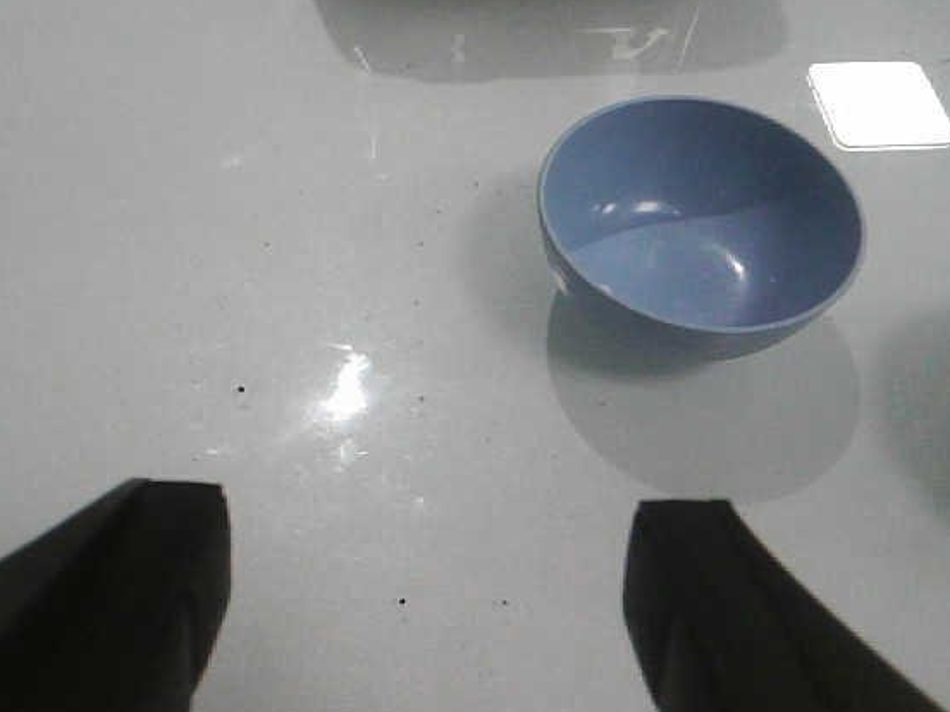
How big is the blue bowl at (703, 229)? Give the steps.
True size: about 13.1 cm
Opposite edges: (540, 194), (858, 262)
Apparent size = sqrt((858 - 540)^2 + (262 - 194)^2) = 325 px
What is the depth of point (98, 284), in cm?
39.8
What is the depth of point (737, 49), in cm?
50.6
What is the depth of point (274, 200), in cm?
43.0
